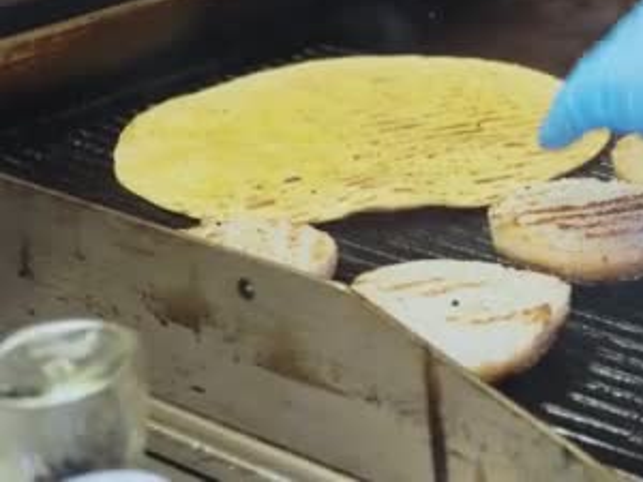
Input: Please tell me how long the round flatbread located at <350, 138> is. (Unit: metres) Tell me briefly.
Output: Roughly 0.27 metres.
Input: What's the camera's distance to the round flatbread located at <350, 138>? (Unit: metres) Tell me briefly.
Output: Approximately 1.37 metres.
